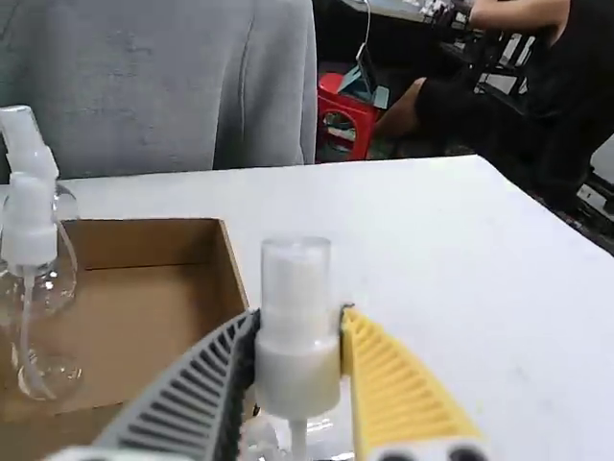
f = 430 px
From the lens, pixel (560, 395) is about 0.377 m away.
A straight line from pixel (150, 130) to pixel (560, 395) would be 0.511 m long.
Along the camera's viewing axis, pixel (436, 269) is 0.488 m out.
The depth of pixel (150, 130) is 0.527 m.
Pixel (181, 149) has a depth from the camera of 0.563 m.
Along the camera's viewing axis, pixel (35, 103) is 0.470 m out.
